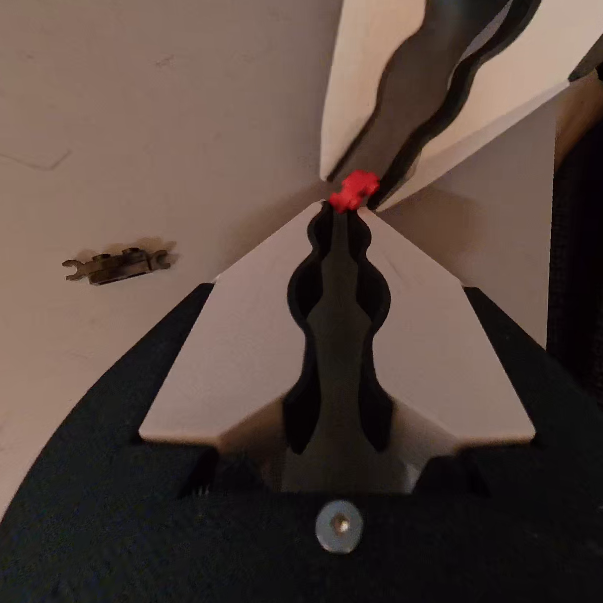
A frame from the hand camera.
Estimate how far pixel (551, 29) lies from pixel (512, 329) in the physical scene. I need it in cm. 7.7 cm.
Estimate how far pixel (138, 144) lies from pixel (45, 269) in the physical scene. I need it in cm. 4.8 cm.
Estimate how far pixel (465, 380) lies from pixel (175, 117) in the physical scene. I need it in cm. 12.6 cm.
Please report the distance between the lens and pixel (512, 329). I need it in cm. 8.1 cm.
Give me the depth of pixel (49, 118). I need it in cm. 13.0 cm.
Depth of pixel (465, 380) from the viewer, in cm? 7.3 cm.
